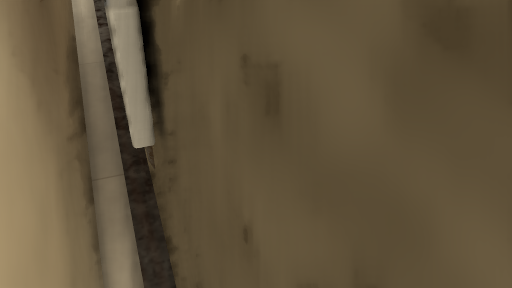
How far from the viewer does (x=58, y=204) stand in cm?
68.1

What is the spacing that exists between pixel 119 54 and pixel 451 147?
1.362 ft

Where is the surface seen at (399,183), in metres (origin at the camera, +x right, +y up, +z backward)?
(0.026, -0.007, -0.074)

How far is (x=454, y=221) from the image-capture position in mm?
63

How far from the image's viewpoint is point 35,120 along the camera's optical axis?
630 millimetres

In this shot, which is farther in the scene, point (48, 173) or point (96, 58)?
point (96, 58)

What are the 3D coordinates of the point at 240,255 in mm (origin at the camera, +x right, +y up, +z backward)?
(-8, -58, -215)

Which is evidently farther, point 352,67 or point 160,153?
point 160,153

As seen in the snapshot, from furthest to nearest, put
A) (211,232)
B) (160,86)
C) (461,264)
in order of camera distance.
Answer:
(160,86)
(211,232)
(461,264)

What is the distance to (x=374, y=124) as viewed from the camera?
3.07 inches

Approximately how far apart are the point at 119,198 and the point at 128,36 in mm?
919

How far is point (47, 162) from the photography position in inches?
25.92

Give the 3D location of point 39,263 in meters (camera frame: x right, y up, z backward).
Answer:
(-0.259, -0.143, -0.495)

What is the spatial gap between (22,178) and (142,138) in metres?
0.146

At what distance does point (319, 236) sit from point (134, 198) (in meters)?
1.062

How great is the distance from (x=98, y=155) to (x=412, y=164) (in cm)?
139.0

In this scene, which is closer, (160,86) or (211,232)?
(211,232)

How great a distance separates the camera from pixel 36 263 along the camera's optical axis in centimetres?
48.2

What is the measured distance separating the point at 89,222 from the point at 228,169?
0.935 m

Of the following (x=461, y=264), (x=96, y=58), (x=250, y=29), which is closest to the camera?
(x=461, y=264)

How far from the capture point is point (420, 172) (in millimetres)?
68

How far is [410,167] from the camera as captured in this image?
0.230 ft

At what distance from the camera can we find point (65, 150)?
86.9 cm
